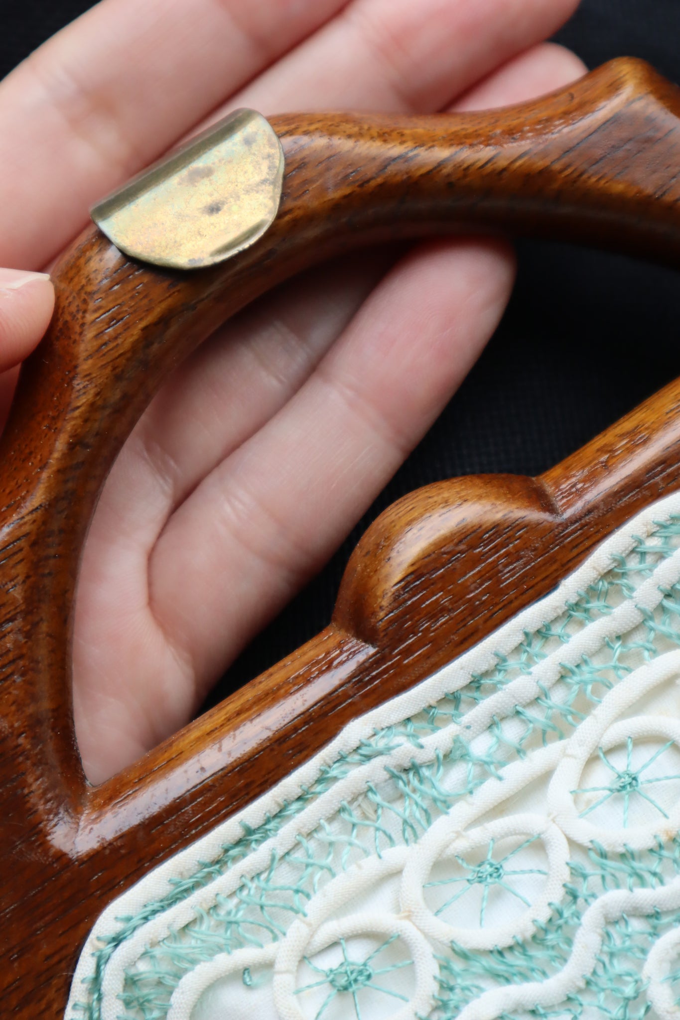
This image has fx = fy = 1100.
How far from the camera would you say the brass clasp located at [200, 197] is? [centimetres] 15.0
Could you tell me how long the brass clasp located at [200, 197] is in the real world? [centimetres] 2.6
